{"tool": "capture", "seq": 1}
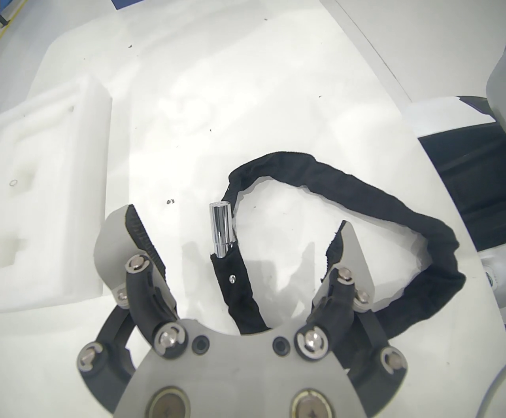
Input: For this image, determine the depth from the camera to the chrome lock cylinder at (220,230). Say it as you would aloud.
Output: Sixteen centimetres
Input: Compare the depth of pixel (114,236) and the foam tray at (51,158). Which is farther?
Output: The foam tray at (51,158)
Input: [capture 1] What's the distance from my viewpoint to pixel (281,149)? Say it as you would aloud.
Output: Twenty-two centimetres
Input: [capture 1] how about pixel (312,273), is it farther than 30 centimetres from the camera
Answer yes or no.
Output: No
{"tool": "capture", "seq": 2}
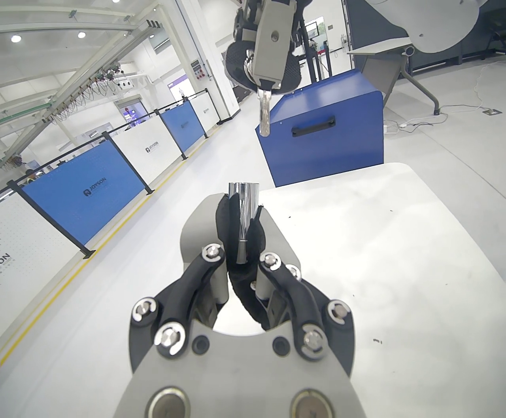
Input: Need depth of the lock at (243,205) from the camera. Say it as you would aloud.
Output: Twelve centimetres
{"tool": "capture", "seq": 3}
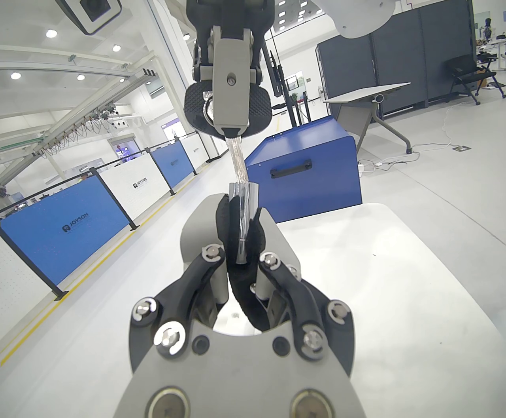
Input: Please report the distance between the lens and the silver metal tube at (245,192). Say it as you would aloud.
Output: Twelve centimetres
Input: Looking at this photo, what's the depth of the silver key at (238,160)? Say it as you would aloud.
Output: Thirteen centimetres
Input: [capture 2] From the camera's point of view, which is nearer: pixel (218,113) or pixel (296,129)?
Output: Pixel (296,129)
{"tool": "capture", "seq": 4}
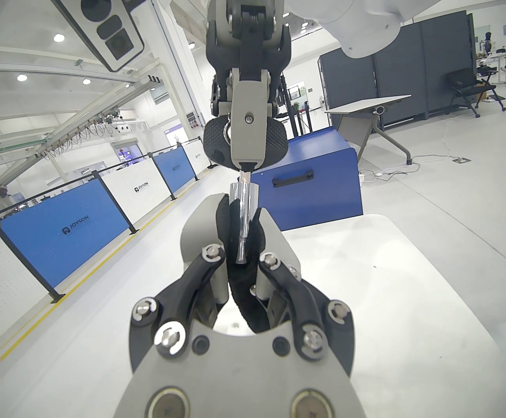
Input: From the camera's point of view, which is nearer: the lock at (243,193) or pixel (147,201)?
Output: The lock at (243,193)
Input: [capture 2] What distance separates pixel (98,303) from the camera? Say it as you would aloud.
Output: One hundred fifty-six centimetres
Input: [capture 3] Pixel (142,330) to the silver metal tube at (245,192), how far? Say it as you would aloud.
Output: Eight centimetres
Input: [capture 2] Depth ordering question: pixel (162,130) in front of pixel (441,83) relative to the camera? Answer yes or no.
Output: No
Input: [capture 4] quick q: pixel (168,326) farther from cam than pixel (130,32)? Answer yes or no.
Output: No
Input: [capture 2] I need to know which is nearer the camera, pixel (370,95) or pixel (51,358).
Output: Pixel (370,95)
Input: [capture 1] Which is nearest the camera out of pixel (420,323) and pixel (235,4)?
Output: Pixel (420,323)
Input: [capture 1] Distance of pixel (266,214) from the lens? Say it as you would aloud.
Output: Nineteen centimetres
